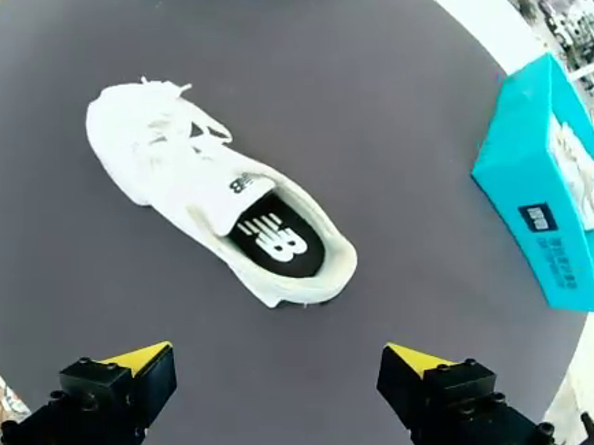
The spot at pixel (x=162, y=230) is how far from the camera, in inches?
Around 10.4 inches
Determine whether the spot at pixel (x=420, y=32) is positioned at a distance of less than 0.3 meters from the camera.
No
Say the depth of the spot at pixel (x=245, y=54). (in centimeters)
Around 30.4 centimeters
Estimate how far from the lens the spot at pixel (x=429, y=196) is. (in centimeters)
Around 34.0 centimeters
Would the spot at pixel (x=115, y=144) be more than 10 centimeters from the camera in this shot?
Yes
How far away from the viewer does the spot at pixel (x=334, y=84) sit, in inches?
Around 12.8 inches
